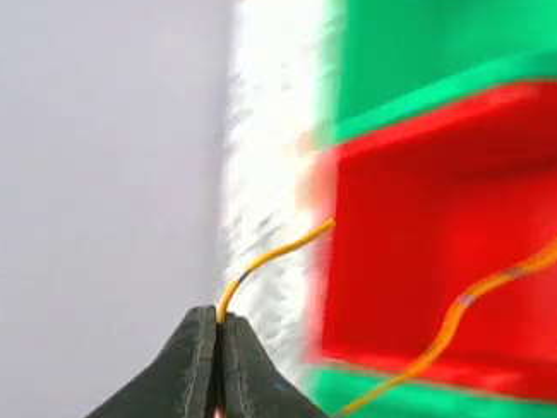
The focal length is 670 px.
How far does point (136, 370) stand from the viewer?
674 mm

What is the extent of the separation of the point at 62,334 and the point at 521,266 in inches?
18.10

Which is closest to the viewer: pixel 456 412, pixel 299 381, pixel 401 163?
pixel 456 412

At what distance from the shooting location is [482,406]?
10.36 inches

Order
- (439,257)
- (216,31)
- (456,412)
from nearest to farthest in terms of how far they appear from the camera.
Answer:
(456,412) < (439,257) < (216,31)

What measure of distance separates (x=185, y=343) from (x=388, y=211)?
27.9cm

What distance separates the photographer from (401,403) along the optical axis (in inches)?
12.06

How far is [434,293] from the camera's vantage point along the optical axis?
0.39m

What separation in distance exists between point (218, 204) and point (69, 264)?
0.17 m

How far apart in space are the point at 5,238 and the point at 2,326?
0.09 m

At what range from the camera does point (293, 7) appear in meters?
0.66

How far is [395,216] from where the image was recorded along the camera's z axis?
1.265 feet

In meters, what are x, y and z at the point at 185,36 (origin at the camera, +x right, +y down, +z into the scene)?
(-0.102, -0.188, 0.743)

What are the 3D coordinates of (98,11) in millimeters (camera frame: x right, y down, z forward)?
(-189, -207, 702)

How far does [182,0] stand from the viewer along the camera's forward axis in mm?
746

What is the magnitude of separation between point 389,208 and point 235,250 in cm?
33.7

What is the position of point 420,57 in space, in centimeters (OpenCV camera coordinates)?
(8.3, -8.8, 40.6)

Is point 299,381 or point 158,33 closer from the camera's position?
point 299,381

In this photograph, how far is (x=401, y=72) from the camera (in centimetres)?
39.9

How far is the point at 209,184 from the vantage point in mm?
734

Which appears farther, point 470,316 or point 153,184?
point 153,184

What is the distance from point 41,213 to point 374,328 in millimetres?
406
